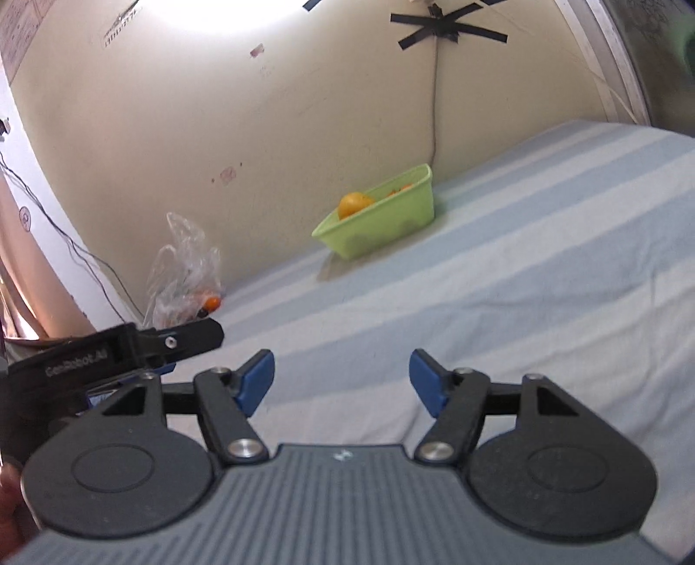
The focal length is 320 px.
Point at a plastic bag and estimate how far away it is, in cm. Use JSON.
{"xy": [184, 275], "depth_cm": 65.3}
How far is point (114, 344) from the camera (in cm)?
11.1
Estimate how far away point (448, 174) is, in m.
0.548
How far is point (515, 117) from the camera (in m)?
0.468
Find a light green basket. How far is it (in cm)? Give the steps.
Pixel: (394, 216)
Opposite edges: (324, 244), (432, 191)
Apparent size = √((432 - 324)² + (244 - 191)²) = 120 px
Physical size ≈ 15.1 cm
Distance from the camera = focal length · physical size / apparent size = 320 · 15.1 / 120 = 40.3 cm
